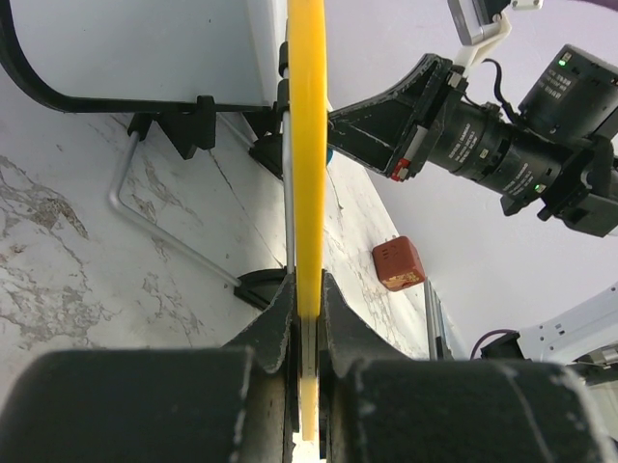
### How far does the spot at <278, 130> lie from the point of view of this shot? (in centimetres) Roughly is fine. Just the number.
36

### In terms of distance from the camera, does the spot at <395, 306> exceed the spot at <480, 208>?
no

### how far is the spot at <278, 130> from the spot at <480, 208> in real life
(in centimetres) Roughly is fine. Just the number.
61

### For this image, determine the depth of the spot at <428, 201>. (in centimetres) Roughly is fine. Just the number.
85

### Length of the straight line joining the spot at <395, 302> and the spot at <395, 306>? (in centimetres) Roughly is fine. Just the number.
1

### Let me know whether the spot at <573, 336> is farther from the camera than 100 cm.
no

